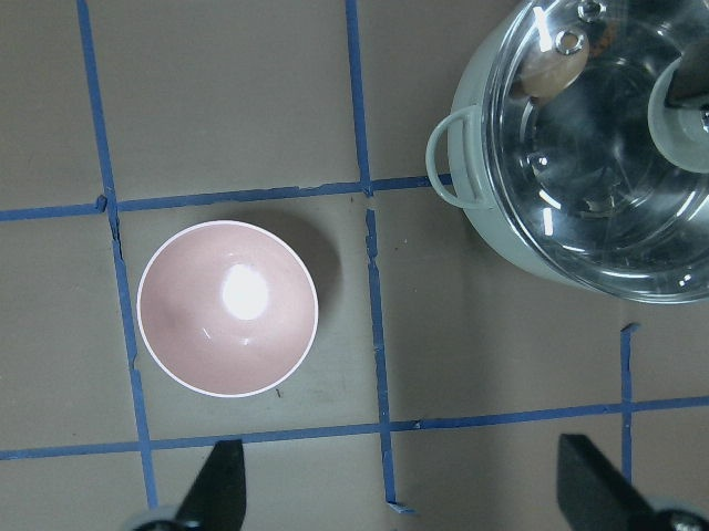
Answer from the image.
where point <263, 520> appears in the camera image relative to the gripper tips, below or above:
below
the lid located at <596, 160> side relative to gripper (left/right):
right
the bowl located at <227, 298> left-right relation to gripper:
left
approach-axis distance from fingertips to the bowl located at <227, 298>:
320 mm
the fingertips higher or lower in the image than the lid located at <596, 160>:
lower
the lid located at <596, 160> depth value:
431 mm
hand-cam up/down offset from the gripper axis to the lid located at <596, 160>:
up 116 mm
